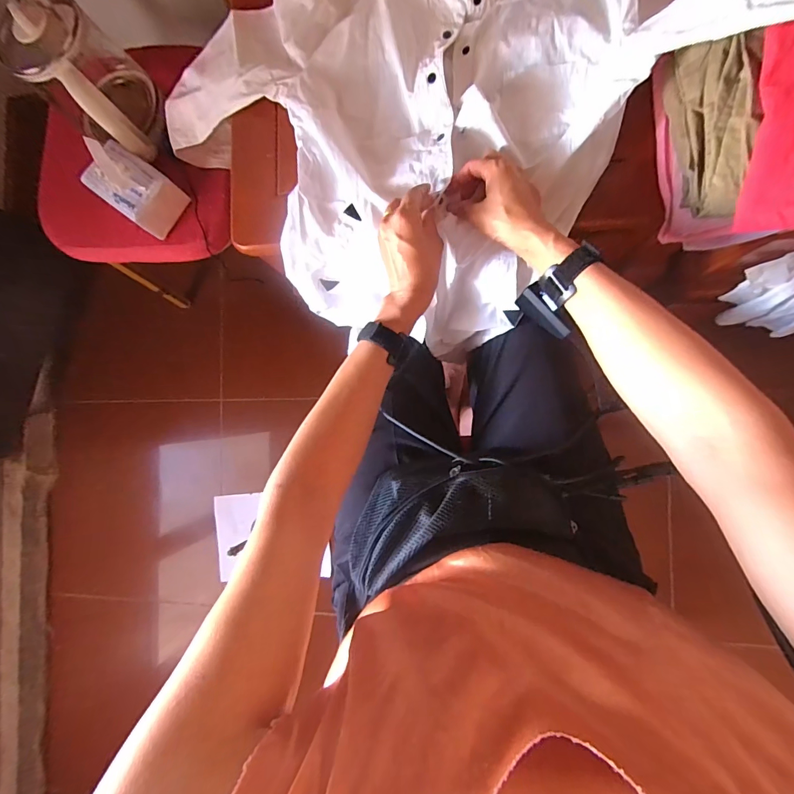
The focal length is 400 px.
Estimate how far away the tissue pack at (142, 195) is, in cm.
66.6
